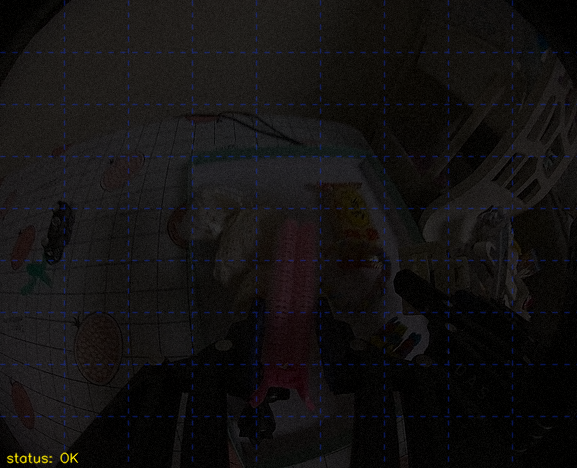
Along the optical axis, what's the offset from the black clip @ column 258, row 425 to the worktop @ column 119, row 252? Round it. By about 0.06 m.
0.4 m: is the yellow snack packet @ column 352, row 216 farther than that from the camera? no
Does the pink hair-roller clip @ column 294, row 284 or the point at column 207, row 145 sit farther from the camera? The point at column 207, row 145 is further.
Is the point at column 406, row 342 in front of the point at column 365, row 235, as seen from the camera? yes
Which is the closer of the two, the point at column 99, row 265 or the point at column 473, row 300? The nearer one is the point at column 473, row 300.
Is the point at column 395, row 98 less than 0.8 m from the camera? yes
